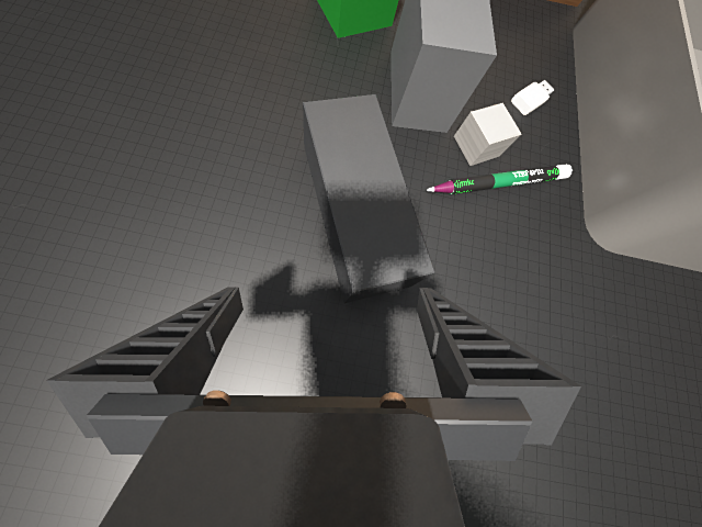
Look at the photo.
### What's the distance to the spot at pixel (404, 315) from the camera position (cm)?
19.2 cm

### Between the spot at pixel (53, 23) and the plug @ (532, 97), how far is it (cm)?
36.9 cm

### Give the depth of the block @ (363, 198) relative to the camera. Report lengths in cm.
16.3 cm

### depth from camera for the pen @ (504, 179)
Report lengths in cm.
21.8 cm

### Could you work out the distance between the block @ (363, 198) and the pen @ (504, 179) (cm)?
12.2 cm

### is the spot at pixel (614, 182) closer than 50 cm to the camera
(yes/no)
yes

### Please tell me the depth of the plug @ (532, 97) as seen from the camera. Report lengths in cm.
24.6 cm

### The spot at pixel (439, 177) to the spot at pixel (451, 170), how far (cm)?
1.2 cm

